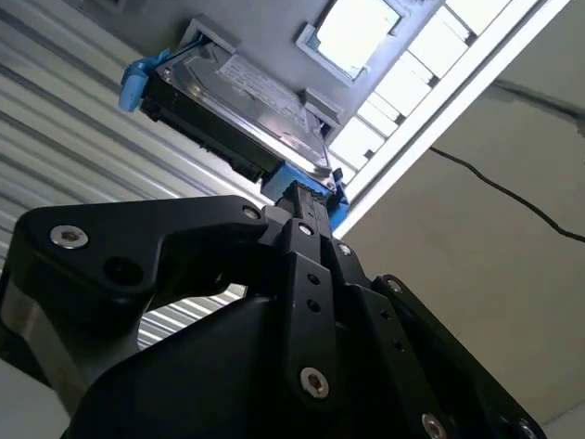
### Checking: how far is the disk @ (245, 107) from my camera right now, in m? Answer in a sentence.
The disk @ (245, 107) lies at roughly 0.180 m from the camera.

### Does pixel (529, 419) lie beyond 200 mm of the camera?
No

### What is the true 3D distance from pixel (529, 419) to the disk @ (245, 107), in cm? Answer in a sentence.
Measured point to point, pixel (529, 419) and the disk @ (245, 107) are 15.9 cm apart.

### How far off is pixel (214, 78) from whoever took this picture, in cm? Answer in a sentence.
The z-distance from the camera to pixel (214, 78) is 18.3 cm.

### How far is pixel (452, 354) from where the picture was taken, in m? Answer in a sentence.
The camera sees pixel (452, 354) at a depth of 0.096 m.

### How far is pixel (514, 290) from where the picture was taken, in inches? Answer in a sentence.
The camera is separated from pixel (514, 290) by 46.8 in.

